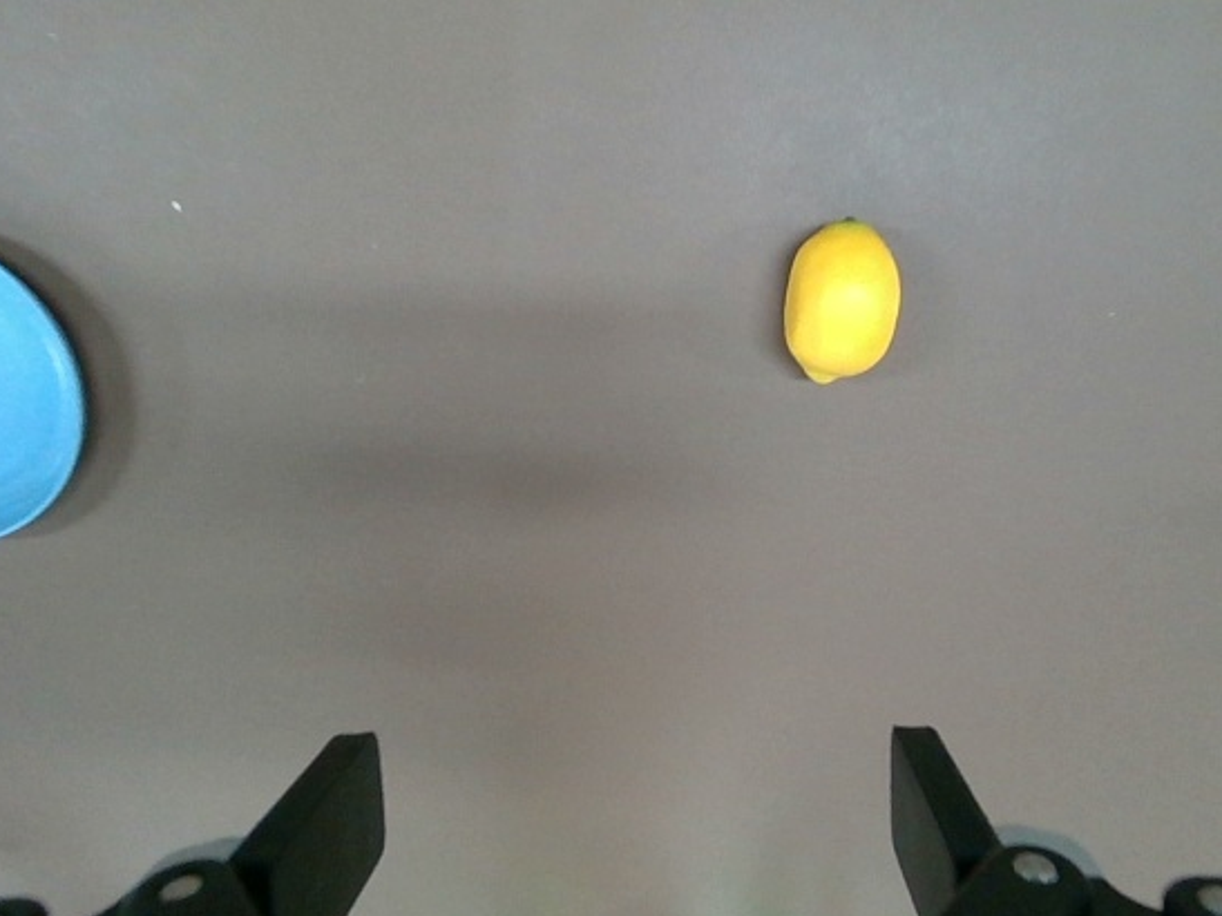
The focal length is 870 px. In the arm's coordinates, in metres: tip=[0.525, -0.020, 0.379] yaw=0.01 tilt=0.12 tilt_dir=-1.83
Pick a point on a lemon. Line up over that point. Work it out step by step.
Lemon: pixel (845, 282)
Going straight down, the gripper lands at: (689, 386)
Offset right in the image ≈ 0.086 m
Offset up in the image ≈ 0.066 m
Image right, in the arm's axes = (cos(yaw), sin(yaw)) = (cos(0.01), sin(0.01)) = (1.000, 0.010)
Image up, in the arm's axes = (-sin(yaw), cos(yaw)) = (-0.010, 1.000)
Move = offset right * image right + offset up * image up = 0.086 * (1.000, 0.010) + 0.066 * (-0.010, 1.000) = (0.085, 0.067) m
Goal = tip + move = (0.525, -0.020) + (0.085, 0.067) = (0.610, 0.047) m
Distance to move = sqrt(0.085^2 + 0.067^2) = 0.108 m
Lined up before moving (within 0.02 m)? 0.108 >= 0.02, so no
